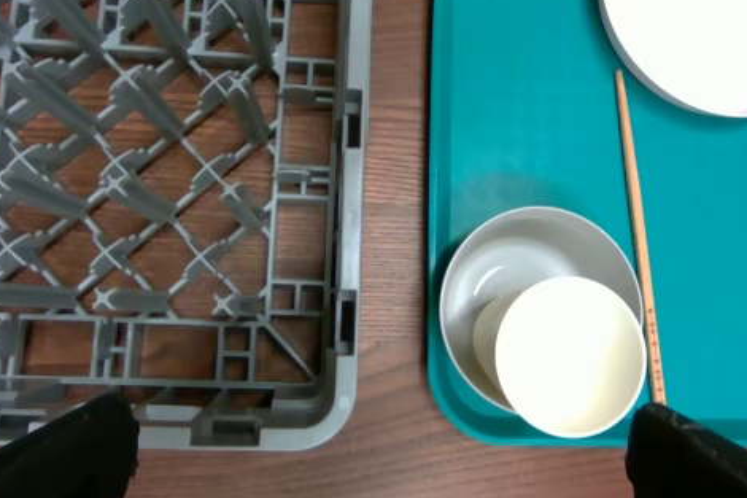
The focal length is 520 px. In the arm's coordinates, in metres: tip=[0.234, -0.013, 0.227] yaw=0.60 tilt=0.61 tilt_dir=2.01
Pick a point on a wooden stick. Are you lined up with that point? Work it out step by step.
Wooden stick: pixel (622, 81)
Where the gripper would land if lowered straight down: (348, 361)
Offset right in the picture ≈ 0.194 m
Offset up in the picture ≈ 0.184 m
Picture right, in the arm's axes = (cos(yaw), sin(yaw)) = (cos(0.60), sin(0.60)) = (0.825, 0.565)
Picture up, in the arm's axes = (-sin(yaw), cos(yaw)) = (-0.565, 0.825)
Move = offset right × picture right + offset up × picture up = 0.194 × (0.825, 0.565) + 0.184 × (-0.565, 0.825) = (0.056, 0.261) m
Goal = tip + move = (0.234, -0.013) + (0.056, 0.261) = (0.290, 0.248) m
Length of the move = √(0.056² + 0.261²) = 0.267 m
Lined up (within 0.02 m)? 0.267 ≥ 0.02, so no
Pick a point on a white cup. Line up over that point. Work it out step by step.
White cup: pixel (558, 339)
Where the gripper would land if lowered straight down: (348, 361)
Offset right in the picture ≈ 0.101 m
Offset up in the picture ≈ 0.008 m
Picture right, in the arm's axes = (cos(yaw), sin(yaw)) = (cos(0.60), sin(0.60)) = (0.825, 0.565)
Picture up, in the arm's axes = (-sin(yaw), cos(yaw)) = (-0.565, 0.825)
Move = offset right × picture right + offset up × picture up = 0.101 × (0.825, 0.565) + 0.008 × (-0.565, 0.825) = (0.079, 0.064) m
Goal = tip + move = (0.234, -0.013) + (0.079, 0.064) = (0.313, 0.051) m
Length of the move = √(0.079² + 0.064²) = 0.102 m
Lined up to begin with (within 0.02 m)? 0.102 ≥ 0.02, so no
